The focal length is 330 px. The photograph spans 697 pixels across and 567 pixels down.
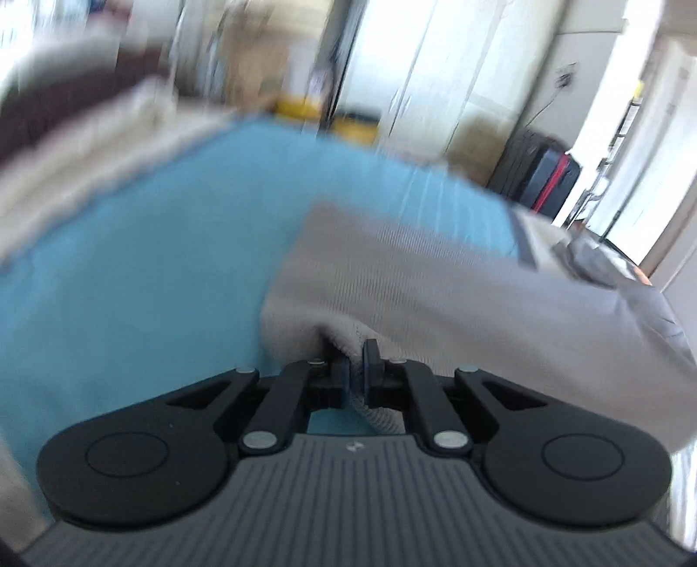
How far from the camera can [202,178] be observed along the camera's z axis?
33.8 centimetres

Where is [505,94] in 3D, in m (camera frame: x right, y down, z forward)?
(0.904, -1.064, 1.588)

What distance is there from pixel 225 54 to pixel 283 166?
1.37 m

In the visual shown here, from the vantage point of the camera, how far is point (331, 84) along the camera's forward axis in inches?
63.43

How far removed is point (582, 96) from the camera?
1003 mm

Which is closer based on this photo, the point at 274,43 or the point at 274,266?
the point at 274,266

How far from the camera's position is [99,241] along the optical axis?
0.732 feet

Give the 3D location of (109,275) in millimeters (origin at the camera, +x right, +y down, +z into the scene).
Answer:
(-190, 2, 201)

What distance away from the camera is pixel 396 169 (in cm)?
47.6

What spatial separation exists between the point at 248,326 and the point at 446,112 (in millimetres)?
1885

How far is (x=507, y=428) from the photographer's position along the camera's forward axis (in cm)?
6.2

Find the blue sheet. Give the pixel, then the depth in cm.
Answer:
(130, 261), 21.8 cm

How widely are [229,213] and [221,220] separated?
0.043 ft

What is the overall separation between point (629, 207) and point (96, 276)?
319.7cm

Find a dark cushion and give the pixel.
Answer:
[65,117]

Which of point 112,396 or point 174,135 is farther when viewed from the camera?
point 174,135

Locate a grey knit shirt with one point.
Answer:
[436,278]

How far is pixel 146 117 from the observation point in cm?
39.8

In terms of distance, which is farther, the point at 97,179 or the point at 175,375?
the point at 97,179

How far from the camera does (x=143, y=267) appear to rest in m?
0.22
